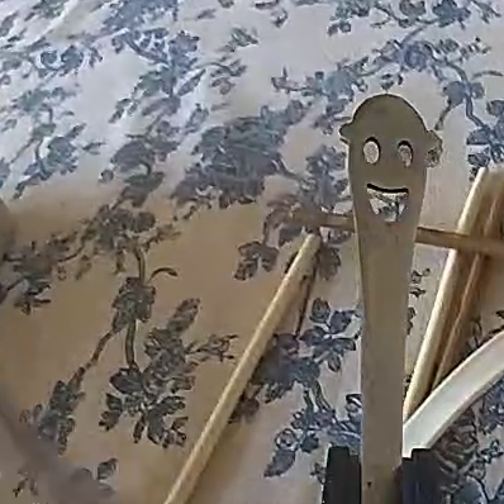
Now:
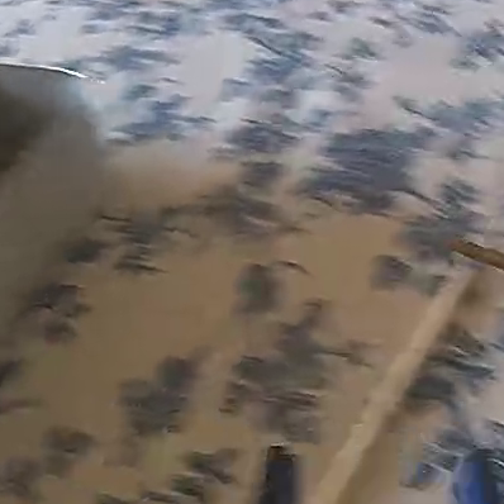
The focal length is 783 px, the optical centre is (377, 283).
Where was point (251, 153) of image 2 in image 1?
[133, 168]
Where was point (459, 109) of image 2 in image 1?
[332, 75]
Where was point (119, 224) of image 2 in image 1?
[19, 263]
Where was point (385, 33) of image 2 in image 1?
[265, 16]
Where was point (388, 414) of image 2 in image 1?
[234, 404]
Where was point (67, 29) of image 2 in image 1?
out of view
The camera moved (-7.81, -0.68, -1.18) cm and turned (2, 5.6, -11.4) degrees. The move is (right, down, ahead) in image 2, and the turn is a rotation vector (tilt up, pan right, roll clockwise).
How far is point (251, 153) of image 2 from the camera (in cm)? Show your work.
In image 1: (133, 168)
Lens distortion: too large to triangulate
Depth by eye: about 35.5 cm
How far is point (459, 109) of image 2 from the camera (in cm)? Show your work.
In image 1: (332, 75)
Lens distortion: too large to triangulate
Depth by eye: about 37.4 cm
